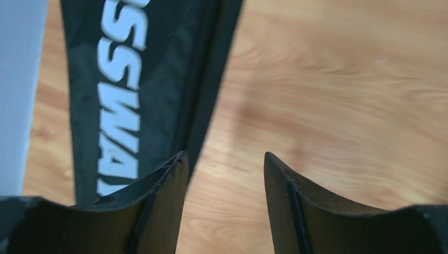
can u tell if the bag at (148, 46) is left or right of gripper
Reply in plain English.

To line up with the bag at (148, 46), the gripper must shift left.

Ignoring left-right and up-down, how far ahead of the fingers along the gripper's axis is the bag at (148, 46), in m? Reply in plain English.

The remaining forward travel before the fingers are even with the bag at (148, 46) is 0.133 meters.

